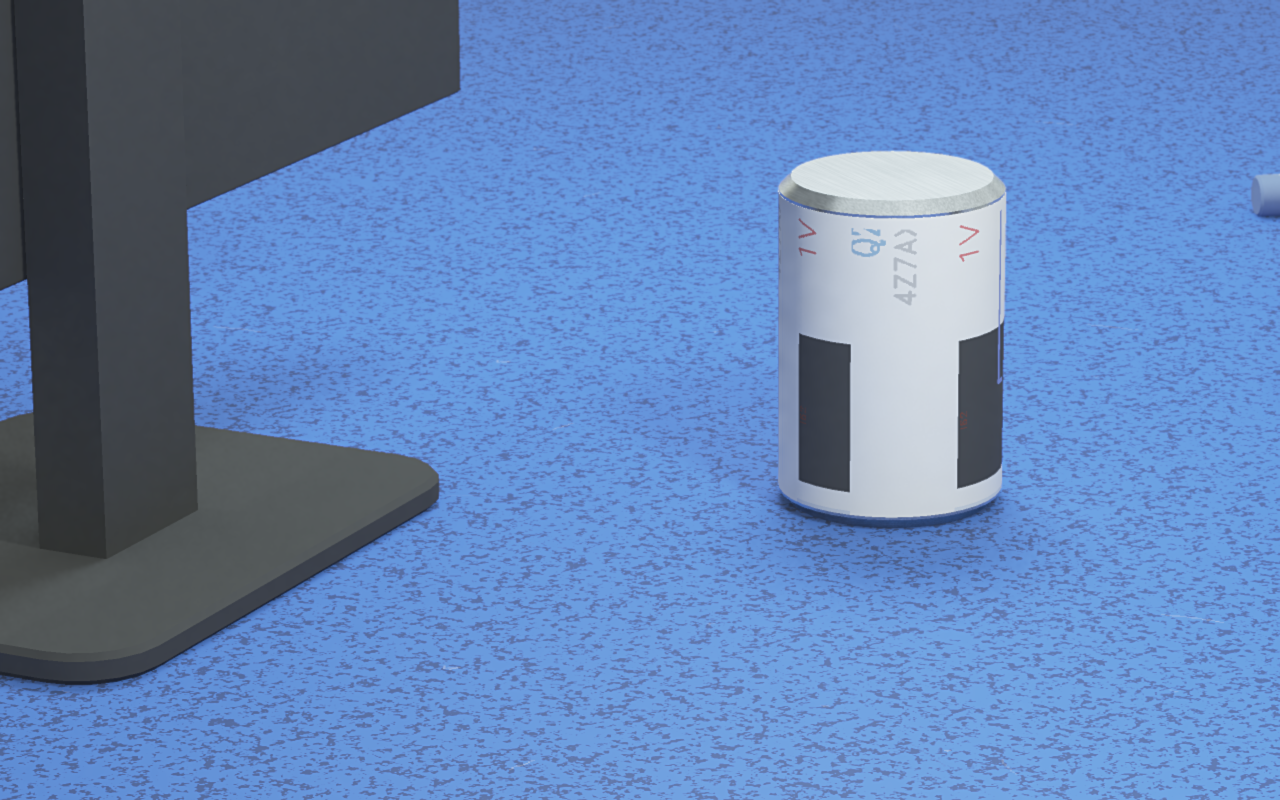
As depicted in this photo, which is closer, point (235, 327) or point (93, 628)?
point (93, 628)

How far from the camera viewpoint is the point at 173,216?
1.51 metres

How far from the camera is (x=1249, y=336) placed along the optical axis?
1769 mm

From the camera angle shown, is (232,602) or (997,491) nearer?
(232,602)

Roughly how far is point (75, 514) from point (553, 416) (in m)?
0.23

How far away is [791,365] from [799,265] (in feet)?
0.12

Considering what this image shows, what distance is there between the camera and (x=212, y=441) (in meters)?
1.62

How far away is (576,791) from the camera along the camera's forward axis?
133.3cm

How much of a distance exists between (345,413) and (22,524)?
0.592 ft

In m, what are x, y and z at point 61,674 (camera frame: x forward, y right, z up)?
(1.417, -0.172, -0.081)

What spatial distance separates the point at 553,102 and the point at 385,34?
0.47 m

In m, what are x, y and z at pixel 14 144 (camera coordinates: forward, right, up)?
(1.472, -0.193, 0.079)

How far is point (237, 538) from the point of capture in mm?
1519

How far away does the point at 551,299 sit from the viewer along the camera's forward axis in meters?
1.82

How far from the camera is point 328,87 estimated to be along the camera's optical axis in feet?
5.39

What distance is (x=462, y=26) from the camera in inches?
90.42

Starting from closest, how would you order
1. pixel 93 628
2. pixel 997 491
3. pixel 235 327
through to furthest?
1. pixel 93 628
2. pixel 997 491
3. pixel 235 327

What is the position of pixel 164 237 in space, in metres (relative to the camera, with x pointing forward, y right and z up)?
(1.508, -0.150, 0.051)

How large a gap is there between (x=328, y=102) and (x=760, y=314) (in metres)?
0.23

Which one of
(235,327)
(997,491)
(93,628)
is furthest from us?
(235,327)

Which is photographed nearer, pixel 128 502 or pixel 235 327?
pixel 128 502

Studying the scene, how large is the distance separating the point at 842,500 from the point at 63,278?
265 millimetres

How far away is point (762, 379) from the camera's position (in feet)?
5.64
